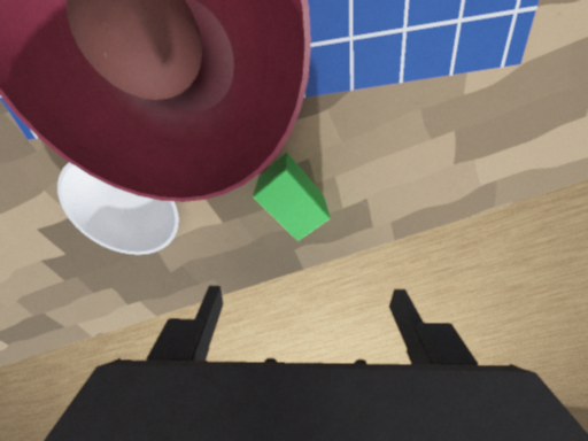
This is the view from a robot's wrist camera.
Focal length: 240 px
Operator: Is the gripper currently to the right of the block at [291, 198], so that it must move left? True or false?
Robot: True.
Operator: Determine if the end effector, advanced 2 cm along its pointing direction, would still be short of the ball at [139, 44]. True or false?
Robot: True.
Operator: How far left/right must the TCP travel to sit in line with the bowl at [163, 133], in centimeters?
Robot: 11.5 cm left.
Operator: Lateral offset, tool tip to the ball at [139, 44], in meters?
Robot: 0.086 m left.
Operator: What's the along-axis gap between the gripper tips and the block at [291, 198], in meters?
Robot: 0.066 m.
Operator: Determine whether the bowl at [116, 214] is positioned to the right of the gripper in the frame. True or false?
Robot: False.
